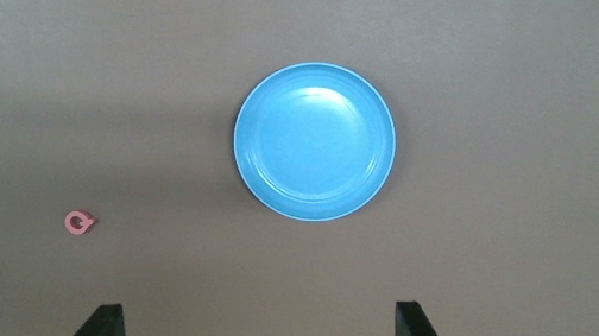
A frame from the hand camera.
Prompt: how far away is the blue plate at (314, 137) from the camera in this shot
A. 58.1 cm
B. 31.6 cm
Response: A

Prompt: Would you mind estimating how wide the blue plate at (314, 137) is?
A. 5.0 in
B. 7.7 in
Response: B

